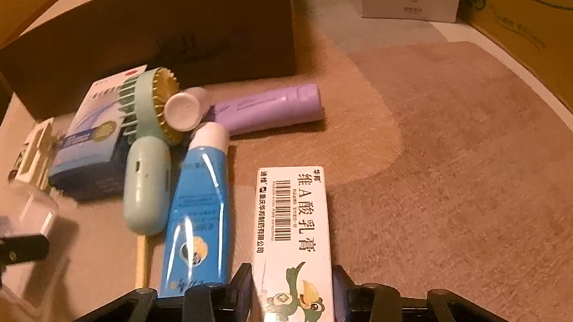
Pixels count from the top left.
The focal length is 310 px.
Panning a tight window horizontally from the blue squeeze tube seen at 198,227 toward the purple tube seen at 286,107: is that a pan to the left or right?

Right

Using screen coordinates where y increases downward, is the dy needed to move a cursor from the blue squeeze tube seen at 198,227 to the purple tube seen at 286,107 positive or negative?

Negative

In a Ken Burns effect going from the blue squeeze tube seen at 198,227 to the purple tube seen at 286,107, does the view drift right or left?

Right

